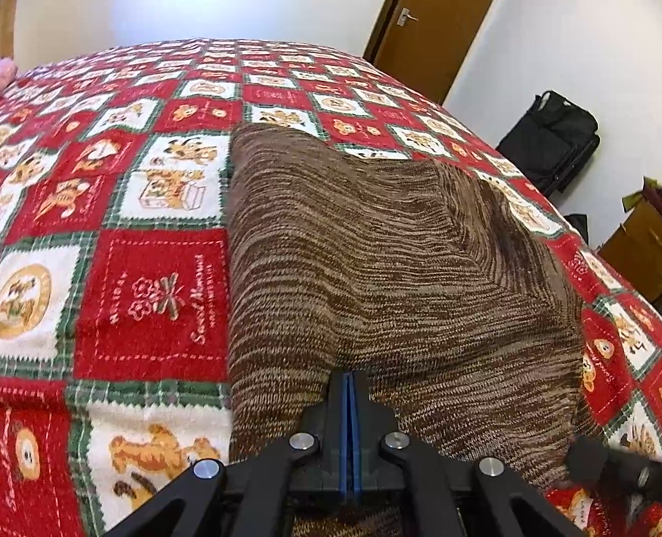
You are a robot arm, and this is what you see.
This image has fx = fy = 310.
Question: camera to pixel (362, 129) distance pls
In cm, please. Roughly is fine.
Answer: roughly 36 cm

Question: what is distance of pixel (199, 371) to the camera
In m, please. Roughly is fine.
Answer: roughly 0.11 m

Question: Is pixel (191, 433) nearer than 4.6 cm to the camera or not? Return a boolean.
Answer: false

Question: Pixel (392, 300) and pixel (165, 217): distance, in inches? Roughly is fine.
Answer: roughly 6 in

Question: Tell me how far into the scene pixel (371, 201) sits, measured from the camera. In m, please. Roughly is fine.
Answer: roughly 0.18 m

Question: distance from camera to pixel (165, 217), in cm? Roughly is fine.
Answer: roughly 17 cm

